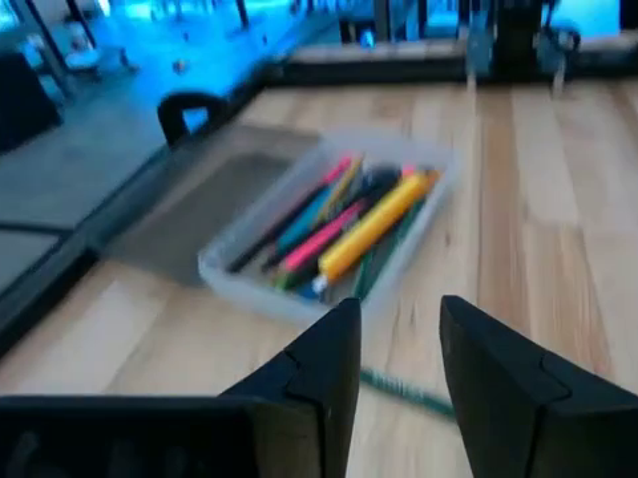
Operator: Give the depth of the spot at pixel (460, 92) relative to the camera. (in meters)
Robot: 0.548 meters.
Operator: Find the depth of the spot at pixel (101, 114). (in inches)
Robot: 120.3 inches.
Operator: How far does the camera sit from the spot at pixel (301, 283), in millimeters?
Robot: 304 millimeters.
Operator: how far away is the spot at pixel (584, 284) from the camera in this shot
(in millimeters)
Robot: 278 millimeters.
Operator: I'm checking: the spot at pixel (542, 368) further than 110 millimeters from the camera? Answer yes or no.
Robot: No.
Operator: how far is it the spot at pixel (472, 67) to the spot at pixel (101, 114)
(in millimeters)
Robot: 3065 millimeters.
